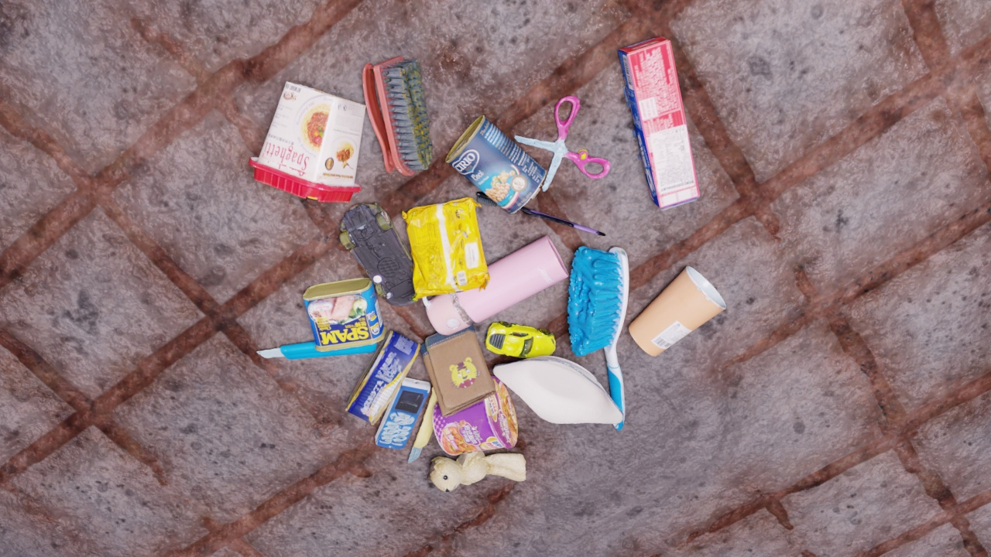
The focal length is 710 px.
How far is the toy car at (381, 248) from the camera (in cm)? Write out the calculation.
Edge pixels: (350, 208), (412, 302)
Real size across the line of sight: about 15.5 cm
Size in pixels = sqrt((412 - 350)^2 + (302 - 208)^2) = 113 px
Distance = focal length * real size / size in pixels = 710 * 15.5 / 113 = 97.4 cm
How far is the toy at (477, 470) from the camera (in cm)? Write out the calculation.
Edge pixels: (428, 476), (526, 462)
Real size across the line of sight: about 15.4 cm
Size in pixels = sqrt((526 - 428)^2 + (476 - 462)^2) = 99 px
Distance = focal length * real size / size in pixels = 710 * 15.4 / 99 = 110.4 cm
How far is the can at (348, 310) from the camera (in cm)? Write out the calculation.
Edge pixels: (309, 321), (378, 307)
Real size across the line of sight: about 10.0 cm
Size in pixels = sqrt((378 - 309)^2 + (321 - 307)^2) = 70 px
Distance = focal length * real size / size in pixels = 710 * 10.0 / 70 = 101.4 cm
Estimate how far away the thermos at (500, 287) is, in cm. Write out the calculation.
Edge pixels: (430, 321), (559, 254)
Real size across the line of sight: about 20.2 cm
Size in pixels = sqrt((559 - 430)^2 + (321 - 254)^2) = 145 px
Distance = focal length * real size / size in pixels = 710 * 20.2 / 145 = 98.9 cm
